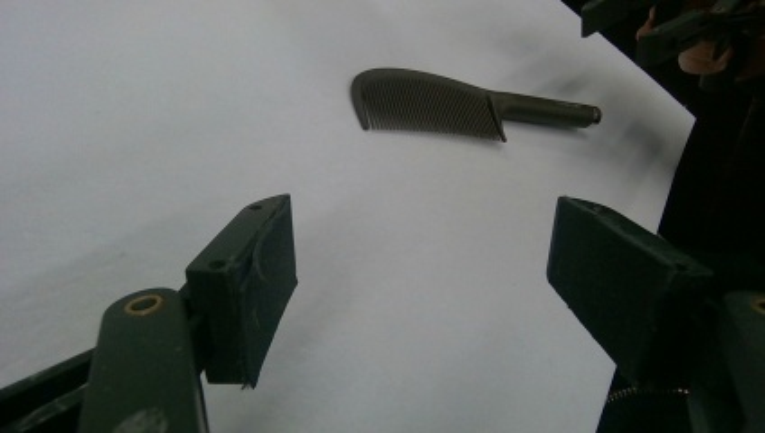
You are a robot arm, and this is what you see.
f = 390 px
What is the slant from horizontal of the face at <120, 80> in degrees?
0°
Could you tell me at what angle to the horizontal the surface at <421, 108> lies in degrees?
12°
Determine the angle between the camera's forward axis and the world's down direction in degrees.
41°
